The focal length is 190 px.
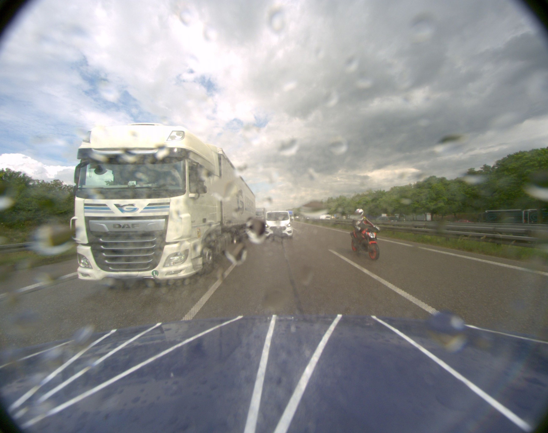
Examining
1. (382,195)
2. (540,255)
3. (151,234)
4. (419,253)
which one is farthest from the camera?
(382,195)

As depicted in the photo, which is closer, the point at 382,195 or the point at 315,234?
the point at 315,234

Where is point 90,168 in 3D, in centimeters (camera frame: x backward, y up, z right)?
(-421, 109, -404)

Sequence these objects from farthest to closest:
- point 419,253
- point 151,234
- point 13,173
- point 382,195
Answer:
point 382,195
point 13,173
point 419,253
point 151,234

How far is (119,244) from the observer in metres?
3.93

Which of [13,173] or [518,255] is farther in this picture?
[13,173]

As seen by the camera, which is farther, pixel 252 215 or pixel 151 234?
pixel 252 215

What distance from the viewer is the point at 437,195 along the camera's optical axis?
45.4 metres

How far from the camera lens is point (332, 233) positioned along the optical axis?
1689 centimetres

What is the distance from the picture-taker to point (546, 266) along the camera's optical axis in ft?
16.8

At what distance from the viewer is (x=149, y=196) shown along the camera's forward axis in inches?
159

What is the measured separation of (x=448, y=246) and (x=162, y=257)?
10574 mm

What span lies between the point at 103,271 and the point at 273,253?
5935mm

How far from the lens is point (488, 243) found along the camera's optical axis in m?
6.85

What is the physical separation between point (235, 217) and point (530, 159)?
44.1 metres

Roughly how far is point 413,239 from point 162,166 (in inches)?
462

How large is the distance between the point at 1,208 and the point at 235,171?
1588 cm

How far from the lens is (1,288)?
5.01m

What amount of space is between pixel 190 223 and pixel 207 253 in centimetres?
131

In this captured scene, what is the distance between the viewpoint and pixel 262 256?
26.6 ft

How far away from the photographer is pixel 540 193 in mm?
27430

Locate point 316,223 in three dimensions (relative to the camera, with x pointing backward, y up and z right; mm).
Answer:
(-34049, -819, 7308)

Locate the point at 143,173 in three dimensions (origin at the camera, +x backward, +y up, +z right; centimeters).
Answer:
(-414, 97, -284)
